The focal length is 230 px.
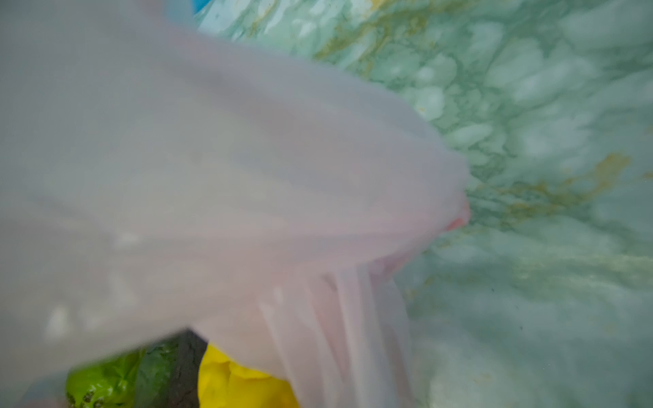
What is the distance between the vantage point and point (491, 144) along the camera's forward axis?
0.389 ft

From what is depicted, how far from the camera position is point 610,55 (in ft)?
0.33

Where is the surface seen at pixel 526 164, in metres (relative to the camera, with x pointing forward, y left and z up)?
(0.110, -0.087, 0.015)

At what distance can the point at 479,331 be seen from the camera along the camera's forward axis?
0.364ft

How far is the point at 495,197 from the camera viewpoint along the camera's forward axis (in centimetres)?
11.5

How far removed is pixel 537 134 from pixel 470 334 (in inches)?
3.80

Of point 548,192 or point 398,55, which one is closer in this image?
point 548,192

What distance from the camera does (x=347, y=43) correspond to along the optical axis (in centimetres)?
17.6

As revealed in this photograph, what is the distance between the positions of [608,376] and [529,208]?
6.5 centimetres

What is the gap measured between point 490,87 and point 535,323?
0.11 metres

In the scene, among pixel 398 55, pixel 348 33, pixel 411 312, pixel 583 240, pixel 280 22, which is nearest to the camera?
pixel 583 240

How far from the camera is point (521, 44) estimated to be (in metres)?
0.12

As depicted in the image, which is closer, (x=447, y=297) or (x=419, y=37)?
(x=447, y=297)

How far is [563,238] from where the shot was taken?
3.93 inches

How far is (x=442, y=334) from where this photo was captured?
0.390 feet

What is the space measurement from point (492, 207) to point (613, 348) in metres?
0.07

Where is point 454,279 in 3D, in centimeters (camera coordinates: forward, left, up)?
(11.9, -5.7, -4.0)
